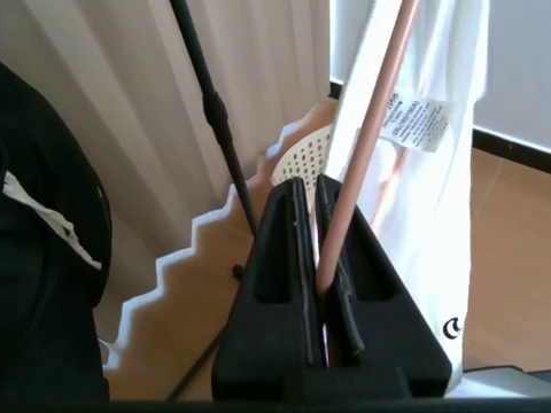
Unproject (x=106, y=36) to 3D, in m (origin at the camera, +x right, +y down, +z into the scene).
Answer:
(-0.335, -0.338, 0.746)

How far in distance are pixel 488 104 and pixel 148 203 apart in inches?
44.17

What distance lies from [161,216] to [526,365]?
3.509 ft

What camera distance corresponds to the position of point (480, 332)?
40.09 inches

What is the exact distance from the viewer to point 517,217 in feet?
3.915

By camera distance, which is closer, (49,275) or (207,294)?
(49,275)

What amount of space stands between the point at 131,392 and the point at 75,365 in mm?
722

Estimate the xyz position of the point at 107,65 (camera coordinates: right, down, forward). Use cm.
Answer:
(-34.7, -29.1, 78.0)

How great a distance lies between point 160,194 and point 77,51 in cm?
45.0

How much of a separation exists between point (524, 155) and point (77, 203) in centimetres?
134.9

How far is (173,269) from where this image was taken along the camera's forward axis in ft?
4.116

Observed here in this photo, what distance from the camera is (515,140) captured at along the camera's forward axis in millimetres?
1242

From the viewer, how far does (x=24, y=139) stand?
42.7cm

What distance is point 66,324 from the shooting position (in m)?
0.420

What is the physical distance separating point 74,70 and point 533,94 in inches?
47.90

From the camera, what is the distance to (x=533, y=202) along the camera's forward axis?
1212 millimetres

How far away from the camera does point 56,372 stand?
0.393 m

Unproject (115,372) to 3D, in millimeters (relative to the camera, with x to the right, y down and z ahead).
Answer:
(-457, 475, 1078)

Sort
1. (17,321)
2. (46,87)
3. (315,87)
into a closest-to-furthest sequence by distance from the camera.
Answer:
(17,321)
(46,87)
(315,87)

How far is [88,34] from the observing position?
2.367ft

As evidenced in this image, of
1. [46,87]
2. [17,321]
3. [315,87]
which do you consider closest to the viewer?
[17,321]

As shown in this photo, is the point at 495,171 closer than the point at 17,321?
No

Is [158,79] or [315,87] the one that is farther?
[315,87]
